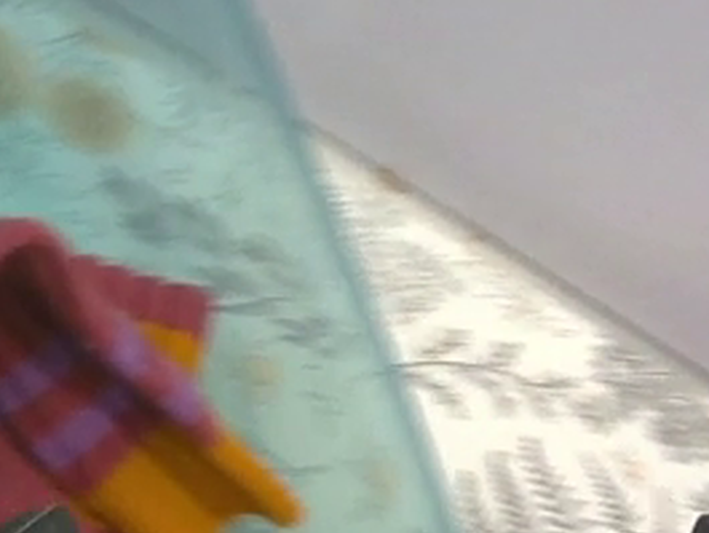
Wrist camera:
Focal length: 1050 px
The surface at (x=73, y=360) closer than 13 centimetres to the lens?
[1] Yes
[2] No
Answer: 2
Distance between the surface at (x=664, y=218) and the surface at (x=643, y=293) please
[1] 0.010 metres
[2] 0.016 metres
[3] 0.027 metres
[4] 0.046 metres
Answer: 4
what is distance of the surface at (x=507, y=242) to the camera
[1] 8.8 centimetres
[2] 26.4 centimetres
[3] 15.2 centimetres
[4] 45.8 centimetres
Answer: 4
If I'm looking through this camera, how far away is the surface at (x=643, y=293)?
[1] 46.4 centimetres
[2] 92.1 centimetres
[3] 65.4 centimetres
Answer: 1
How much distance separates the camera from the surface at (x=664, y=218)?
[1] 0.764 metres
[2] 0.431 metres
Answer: 2
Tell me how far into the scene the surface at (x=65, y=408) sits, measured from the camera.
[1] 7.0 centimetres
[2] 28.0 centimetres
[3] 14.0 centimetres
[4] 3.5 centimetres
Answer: 2
